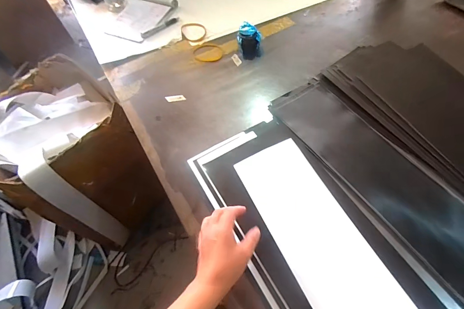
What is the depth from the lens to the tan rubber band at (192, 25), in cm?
83.3
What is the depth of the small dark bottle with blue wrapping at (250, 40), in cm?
76.2
